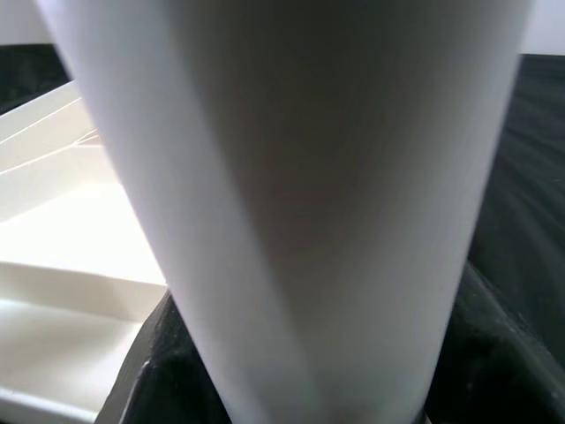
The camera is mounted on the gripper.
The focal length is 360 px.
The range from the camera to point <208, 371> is 2.4 inches.
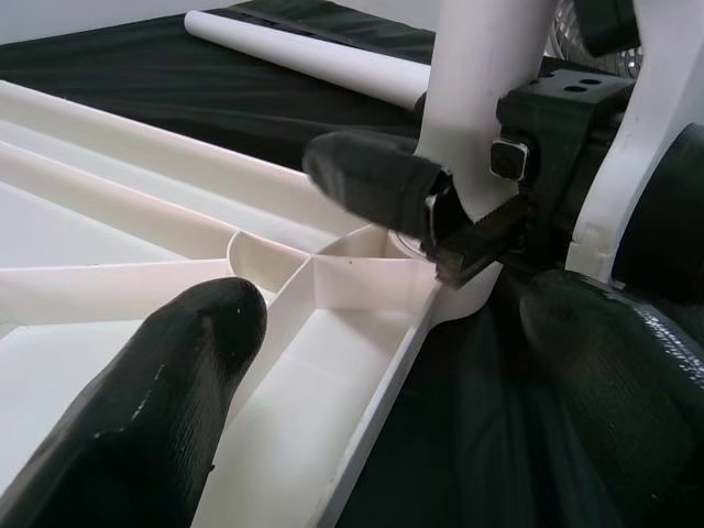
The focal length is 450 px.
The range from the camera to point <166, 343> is 2.6 inches.
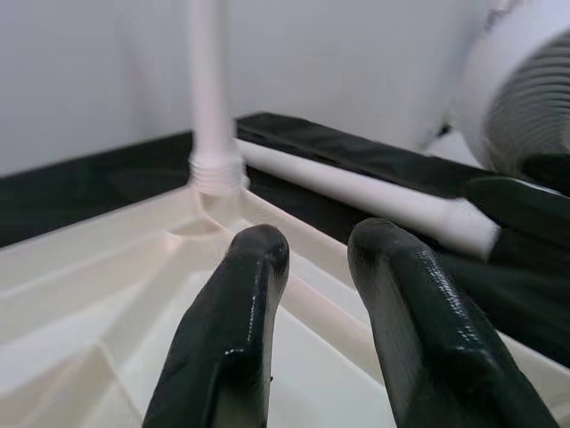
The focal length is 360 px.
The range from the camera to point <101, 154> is 15.7 inches.
